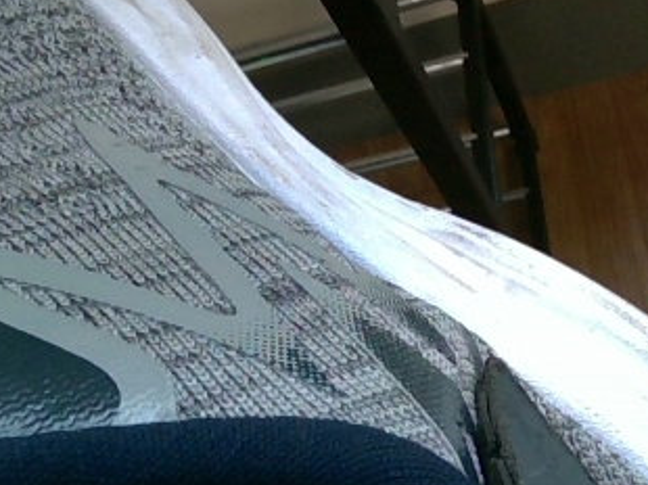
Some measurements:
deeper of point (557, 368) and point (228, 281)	Point (557, 368).
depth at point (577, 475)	75 millimetres.
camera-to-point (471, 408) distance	85 millimetres.
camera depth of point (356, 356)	82 millimetres.
